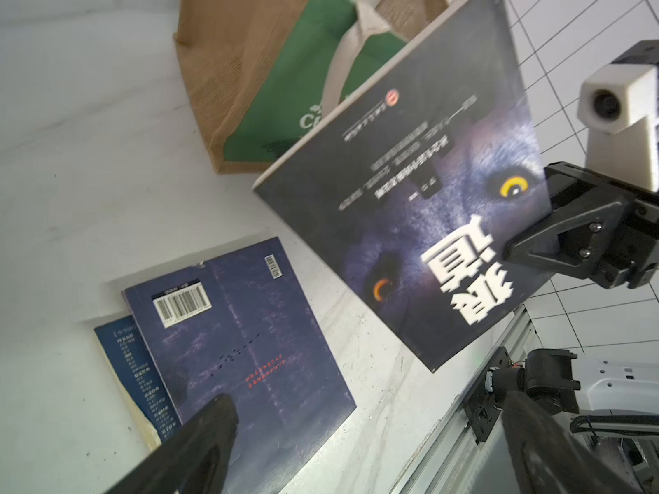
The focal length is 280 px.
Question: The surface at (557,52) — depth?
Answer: 0.552 m

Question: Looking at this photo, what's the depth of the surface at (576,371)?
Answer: 0.379 m

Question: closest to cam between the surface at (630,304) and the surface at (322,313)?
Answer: the surface at (322,313)

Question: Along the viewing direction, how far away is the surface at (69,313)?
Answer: 0.243 m

